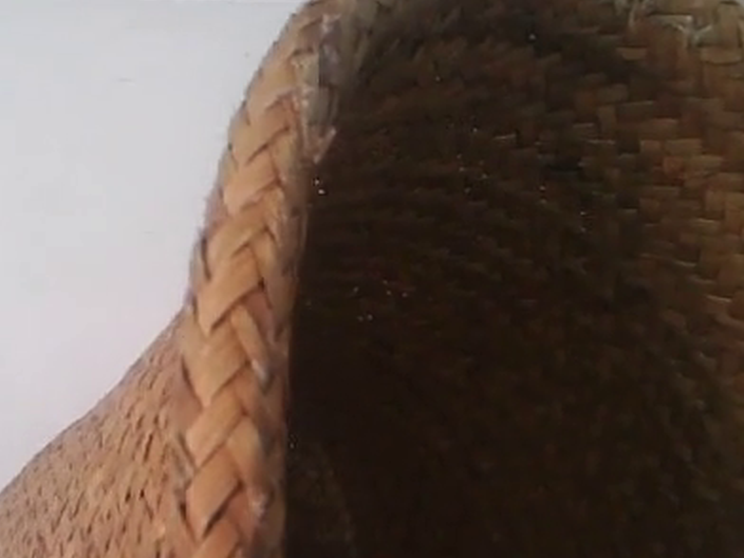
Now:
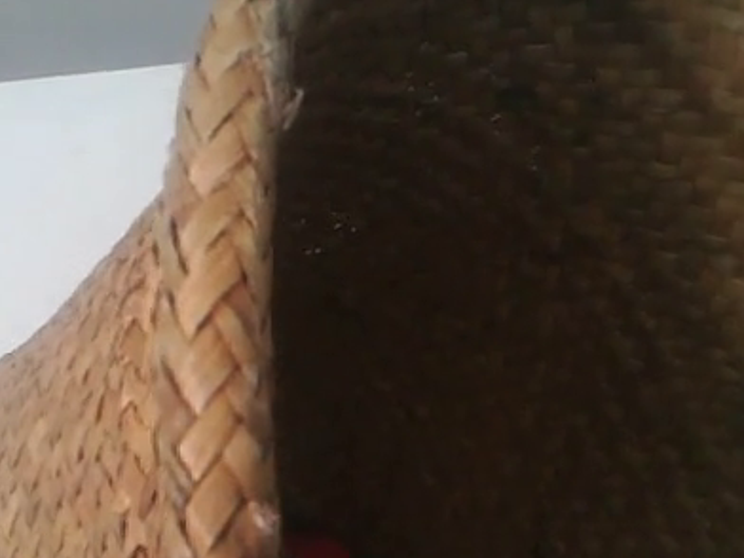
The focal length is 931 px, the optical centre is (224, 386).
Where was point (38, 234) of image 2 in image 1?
[96, 164]
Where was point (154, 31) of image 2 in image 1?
out of view
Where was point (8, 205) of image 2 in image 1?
[65, 129]
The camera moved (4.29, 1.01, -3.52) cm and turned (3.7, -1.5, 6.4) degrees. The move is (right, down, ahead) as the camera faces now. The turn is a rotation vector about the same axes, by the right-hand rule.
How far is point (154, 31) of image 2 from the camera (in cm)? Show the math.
Match in image 1: out of view, so can't triangulate
Depth by eye ≈ 117.3 cm
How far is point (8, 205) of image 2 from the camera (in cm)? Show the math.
Match in image 1: (65, 129)
Lens distortion: small
With the camera's turn undone = (65, 129) rotated by (-3.7, 1.5, -6.4) degrees = (68, 211)
Parallax in x = 68 − 8 = 60 px
Pixels from centre = 68 − 224 = -156 px
Depth = (focal length × move right − pixels from centre × move ahead) / parallax = (931 × 4.29 − (-156) × (-3.52)) / 60 = (3993.99 − 549.12) / 60 = 3444.87 / 60 = 57.4 cm
